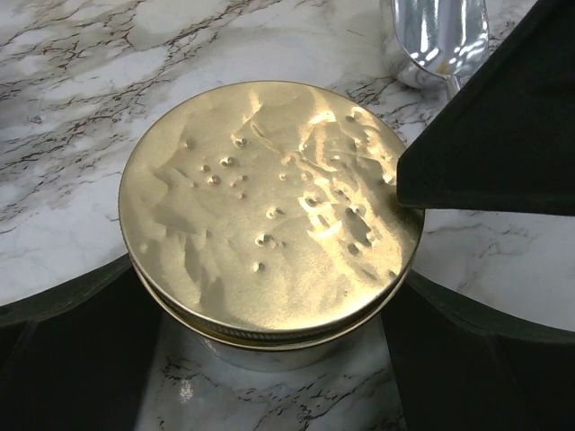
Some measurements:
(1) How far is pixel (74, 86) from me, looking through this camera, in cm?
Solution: 19.7 centimetres
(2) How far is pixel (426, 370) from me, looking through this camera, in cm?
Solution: 9.1 centimetres
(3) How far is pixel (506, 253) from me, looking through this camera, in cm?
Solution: 16.5 centimetres
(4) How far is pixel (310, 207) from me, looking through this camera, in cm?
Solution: 9.3 centimetres
